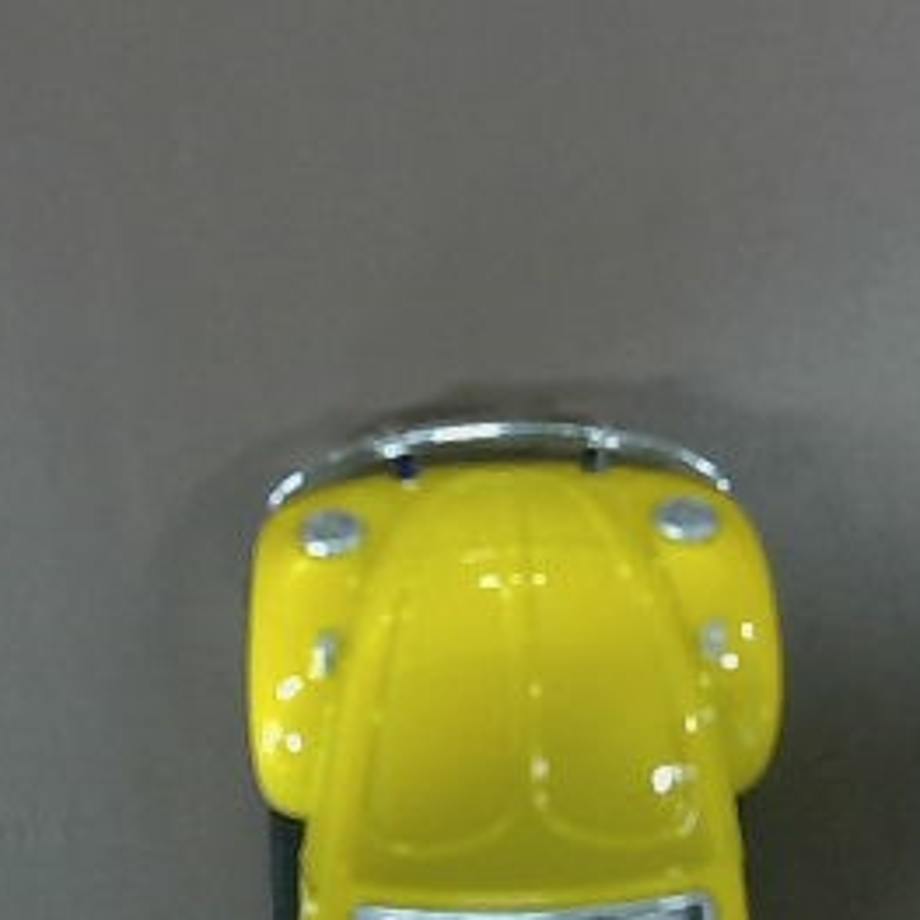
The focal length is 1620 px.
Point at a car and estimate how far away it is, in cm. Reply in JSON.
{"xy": [515, 652], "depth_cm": 14.7}
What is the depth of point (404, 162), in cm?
16.6
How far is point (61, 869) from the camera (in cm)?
17.5
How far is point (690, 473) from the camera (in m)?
0.17
